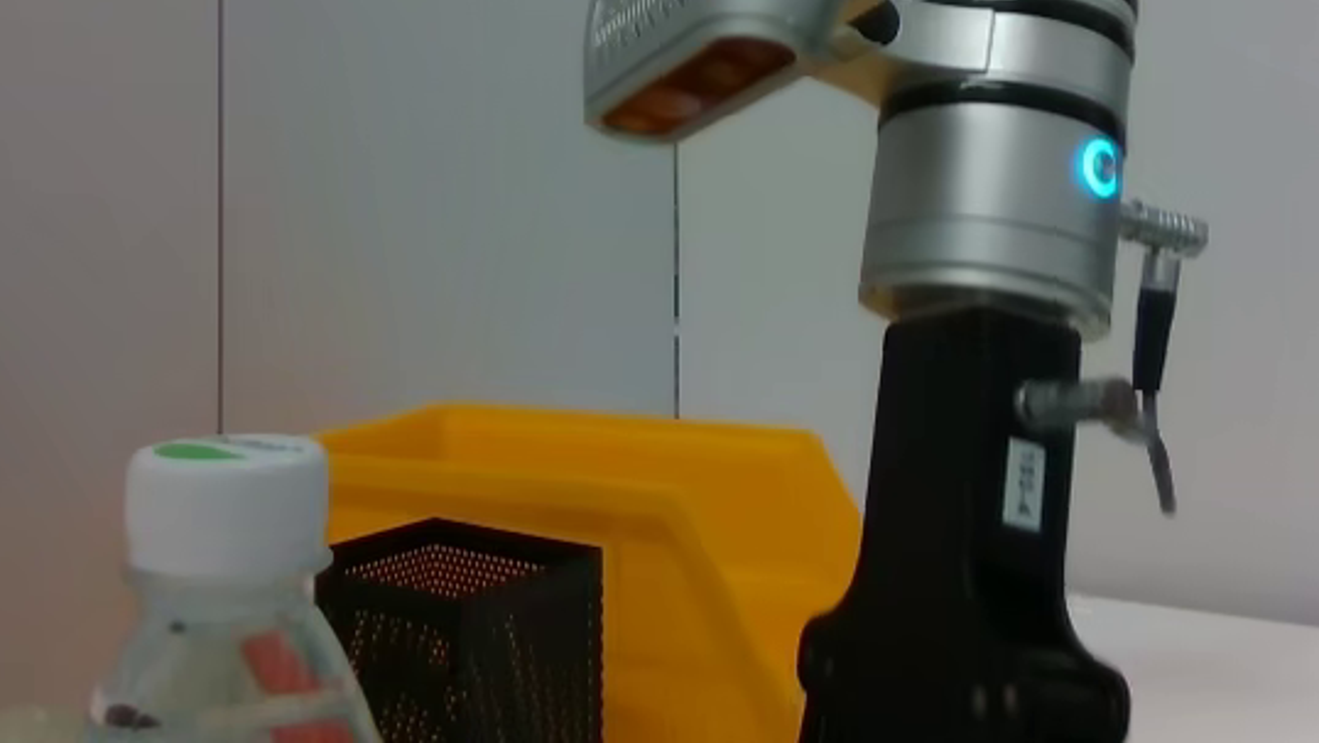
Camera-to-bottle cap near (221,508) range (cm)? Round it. 24
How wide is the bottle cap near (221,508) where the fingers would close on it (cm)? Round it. 3
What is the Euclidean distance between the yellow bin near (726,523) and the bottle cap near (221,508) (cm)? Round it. 43
